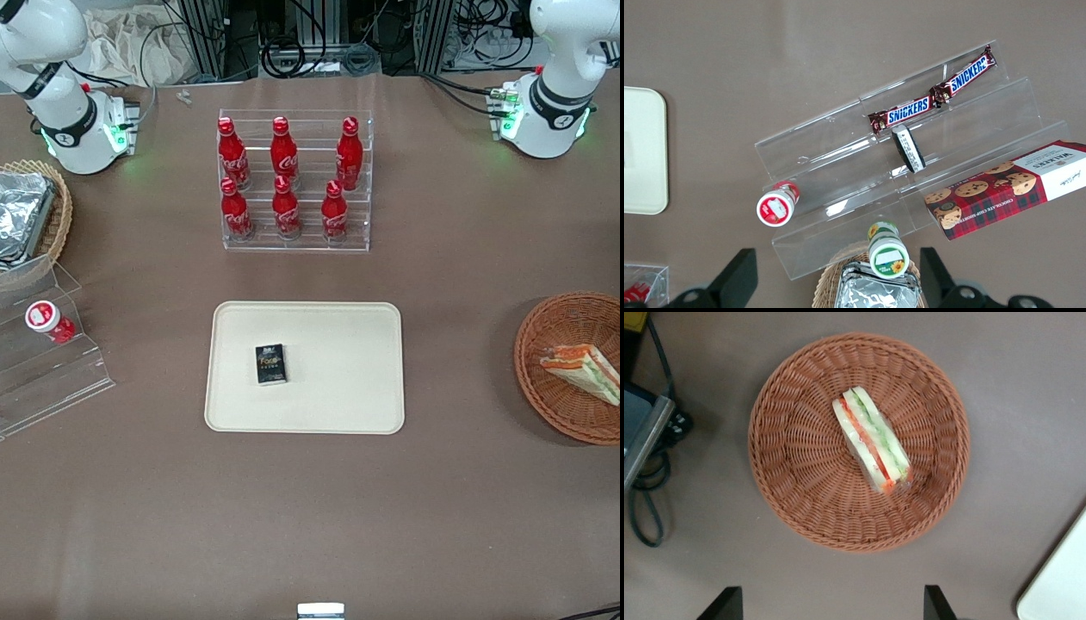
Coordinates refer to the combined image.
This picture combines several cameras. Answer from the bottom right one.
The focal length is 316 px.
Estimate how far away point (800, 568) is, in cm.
51.7
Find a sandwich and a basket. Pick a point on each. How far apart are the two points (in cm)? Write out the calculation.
Sandwich: at (871, 438), depth: about 37.4 cm
Basket: at (798, 485), depth: about 47.2 cm
Gap across the image: about 12.7 cm
Depth gap = 47.2 - 37.4 = 9.8 cm
Total distance = sqrt(gap across the image^2 + depth gap^2) = sqrt(12.7^2 + 9.8^2) = 16.0 cm
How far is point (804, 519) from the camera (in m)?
0.452
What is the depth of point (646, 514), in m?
0.501
